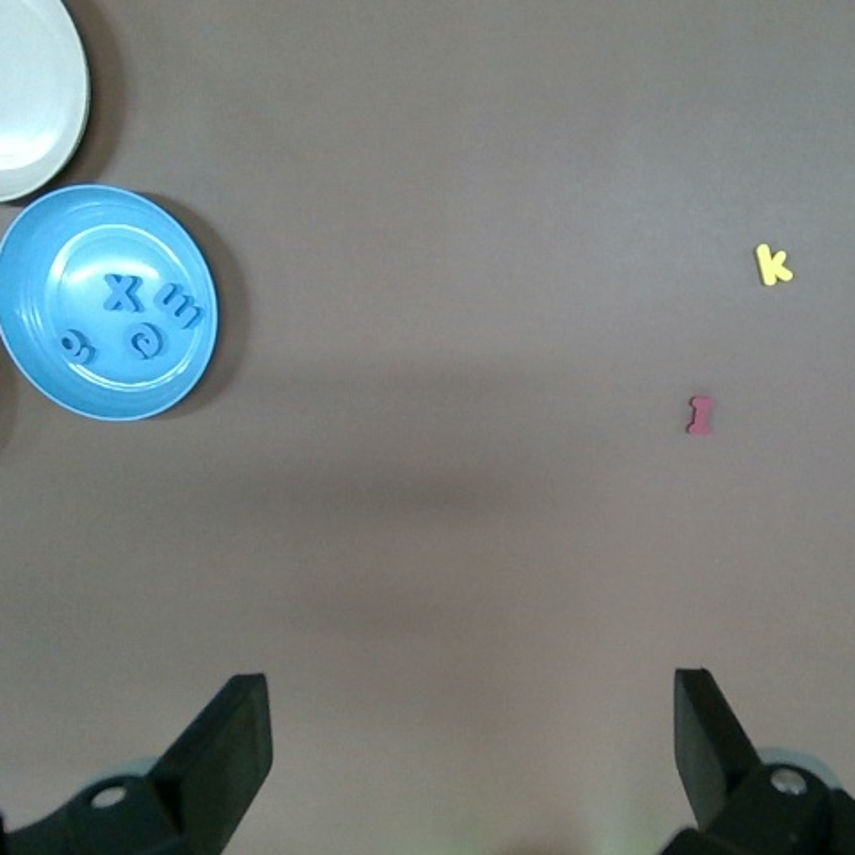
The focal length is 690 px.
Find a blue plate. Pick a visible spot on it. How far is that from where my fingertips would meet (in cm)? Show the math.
Where the fingertips would meet: pixel (473, 681), depth ≈ 16.4 cm
Blue plate: pixel (105, 301), depth ≈ 59.6 cm
Forward = object depth − fingertip depth = 59.6 − 16.4 = 43.2 cm
Right of the fingertips ≈ -34.9 cm
Down from the fingertips ≈ -17.2 cm
Total distance = √(forward² + right² + down²) = √(43.2² + (-34.9)² + (-17.2)²) = 58.1 cm
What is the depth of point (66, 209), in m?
0.572
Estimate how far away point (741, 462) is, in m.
0.592
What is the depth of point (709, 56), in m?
0.529
